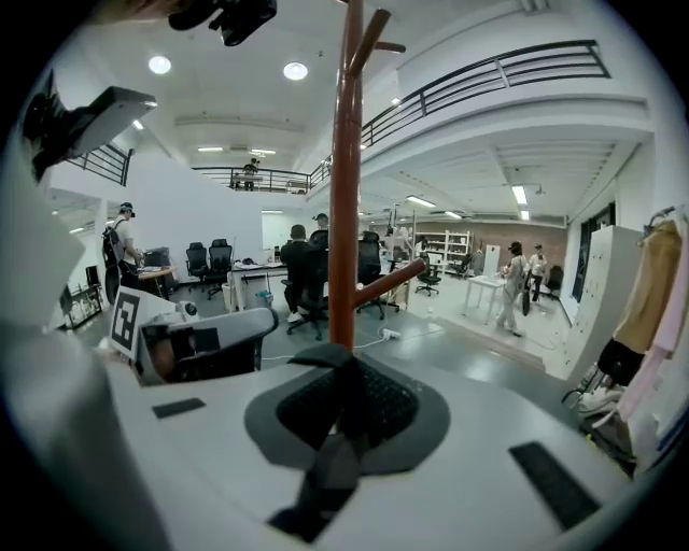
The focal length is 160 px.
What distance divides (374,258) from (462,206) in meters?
4.70

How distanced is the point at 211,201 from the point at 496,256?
947.5cm

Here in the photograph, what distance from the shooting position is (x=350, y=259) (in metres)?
0.17

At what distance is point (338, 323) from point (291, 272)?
169.1cm

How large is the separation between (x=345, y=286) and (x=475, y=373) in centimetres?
189.4

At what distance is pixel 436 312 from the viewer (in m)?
3.04

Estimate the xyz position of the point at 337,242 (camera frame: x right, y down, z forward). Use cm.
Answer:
(-1.2, -3.2, 16.4)

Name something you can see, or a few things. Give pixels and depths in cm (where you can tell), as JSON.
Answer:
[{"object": "black strap", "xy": [336, 451]}, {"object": "pole", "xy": [346, 194], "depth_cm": 15.4}]

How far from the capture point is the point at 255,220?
4085mm

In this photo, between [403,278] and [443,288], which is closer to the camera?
[403,278]

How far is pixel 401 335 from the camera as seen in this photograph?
6.206 ft

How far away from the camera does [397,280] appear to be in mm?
172

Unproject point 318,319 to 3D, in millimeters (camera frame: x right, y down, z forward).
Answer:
(-402, 582, 2024)

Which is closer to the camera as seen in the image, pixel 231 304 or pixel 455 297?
pixel 231 304

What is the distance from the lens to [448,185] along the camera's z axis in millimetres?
3469

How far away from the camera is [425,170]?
293.5 centimetres

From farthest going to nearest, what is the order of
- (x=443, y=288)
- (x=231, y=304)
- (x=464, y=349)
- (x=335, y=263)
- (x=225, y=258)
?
(x=443, y=288) → (x=225, y=258) → (x=231, y=304) → (x=464, y=349) → (x=335, y=263)

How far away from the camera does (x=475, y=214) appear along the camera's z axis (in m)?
5.14
